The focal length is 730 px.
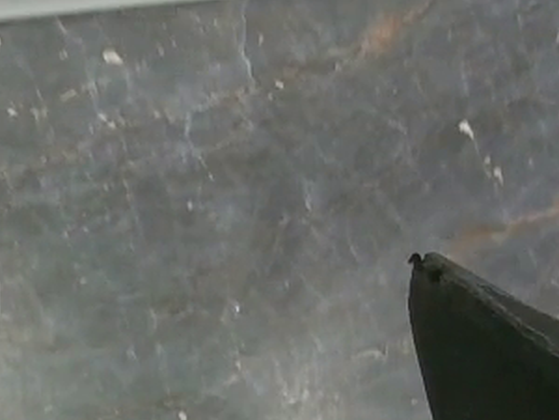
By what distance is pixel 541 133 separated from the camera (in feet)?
1.105

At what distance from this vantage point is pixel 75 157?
0.316 metres

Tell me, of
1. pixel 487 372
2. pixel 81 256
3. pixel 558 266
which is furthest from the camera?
pixel 558 266

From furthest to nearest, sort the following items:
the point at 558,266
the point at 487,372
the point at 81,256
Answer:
the point at 558,266
the point at 81,256
the point at 487,372

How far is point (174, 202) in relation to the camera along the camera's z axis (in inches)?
12.59

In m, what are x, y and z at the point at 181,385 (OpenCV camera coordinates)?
(-0.043, 0.076, 0.317)

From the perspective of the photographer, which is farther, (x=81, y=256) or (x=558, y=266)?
(x=558, y=266)

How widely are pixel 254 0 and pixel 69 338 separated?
171 mm

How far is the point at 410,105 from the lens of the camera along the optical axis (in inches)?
13.06

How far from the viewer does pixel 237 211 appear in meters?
0.322

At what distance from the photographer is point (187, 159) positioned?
0.321m

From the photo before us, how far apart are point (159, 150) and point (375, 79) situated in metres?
0.102

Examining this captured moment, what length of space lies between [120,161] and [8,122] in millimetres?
53

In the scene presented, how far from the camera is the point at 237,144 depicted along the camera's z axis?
12.73 inches

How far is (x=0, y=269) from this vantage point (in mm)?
311

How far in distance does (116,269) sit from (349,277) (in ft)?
0.337

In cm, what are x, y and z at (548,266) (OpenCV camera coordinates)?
(11.8, 2.5, 33.4)

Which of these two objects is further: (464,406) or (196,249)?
(196,249)

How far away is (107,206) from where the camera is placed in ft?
1.039

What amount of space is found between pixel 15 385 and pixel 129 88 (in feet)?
0.459

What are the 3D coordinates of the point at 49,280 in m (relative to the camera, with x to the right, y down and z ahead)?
(-0.101, 0.031, 0.313)

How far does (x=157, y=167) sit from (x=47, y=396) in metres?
0.111

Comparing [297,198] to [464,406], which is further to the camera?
[297,198]
